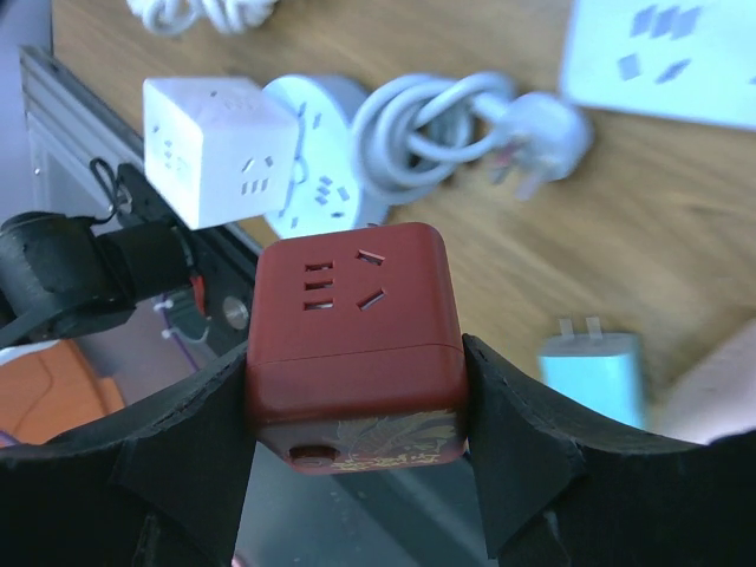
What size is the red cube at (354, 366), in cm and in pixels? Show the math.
Physical size ≈ 6.9 cm
Endpoints: (339, 233), (366, 470)
Size in pixels = √((366 - 339)² + (470 - 233)²) = 239 px
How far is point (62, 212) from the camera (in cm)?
56.5
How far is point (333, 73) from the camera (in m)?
0.270
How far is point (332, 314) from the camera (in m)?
0.120
